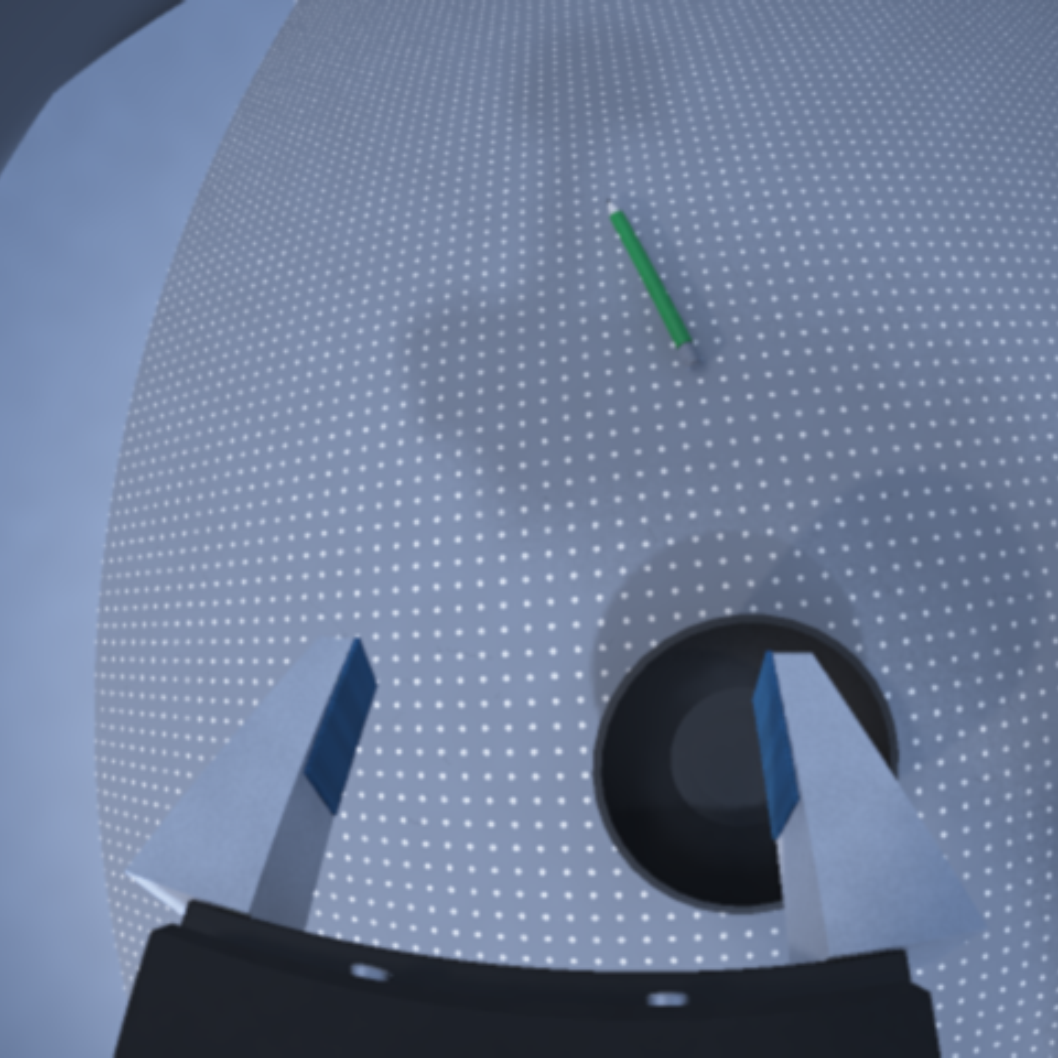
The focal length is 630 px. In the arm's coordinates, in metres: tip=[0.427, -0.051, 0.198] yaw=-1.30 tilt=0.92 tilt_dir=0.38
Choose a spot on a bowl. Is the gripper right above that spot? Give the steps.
Bowl: at (708, 759)
Where the gripper would land if it went straight down: (628, 682)
Offset right in the picture ~ 0.028 m
Offset up in the picture ~ -0.031 m
Picture right, in the arm's axes = (cos(yaw), sin(yaw)) = (cos(-1.30), sin(-1.30)) = (0.267, -0.964)
Picture up, in the arm's axes = (-sin(yaw), cos(yaw)) = (0.964, 0.267)
Move = offset right * picture right + offset up * picture up = 0.028 * (0.267, -0.964) + (-0.031) * (0.964, 0.267) = (-0.022, -0.035) m
Goal = tip + move = (0.427, -0.051) + (-0.022, -0.035) = (0.405, -0.086) m
Distance to move = sqrt((-0.022)**2 + (-0.035)**2) = 0.041 m
Lined up (within 0.02 m)? 0.041 >= 0.02, so no
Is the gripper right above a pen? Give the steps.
Pen: at (655, 289)
Where the gripper would land if it went straight down: (628, 682)
Offset right in the picture ~ 0.006 m
Offset up in the picture ~ 0.181 m
Picture right, in the arm's axes = (cos(yaw), sin(yaw)) = (cos(-1.30), sin(-1.30)) = (0.267, -0.964)
Picture up, in the arm's axes = (-sin(yaw), cos(yaw)) = (0.964, 0.267)
Move = offset right * picture right + offset up * picture up = 0.006 * (0.267, -0.964) + 0.181 * (0.964, 0.267) = (0.176, 0.043) m
Goal = tip + move = (0.427, -0.051) + (0.176, 0.043) = (0.603, -0.008) m
Distance to move = sqrt(0.176**2 + 0.043**2) = 0.181 m
Lined up (within 0.02 m)? 0.181 >= 0.02, so no
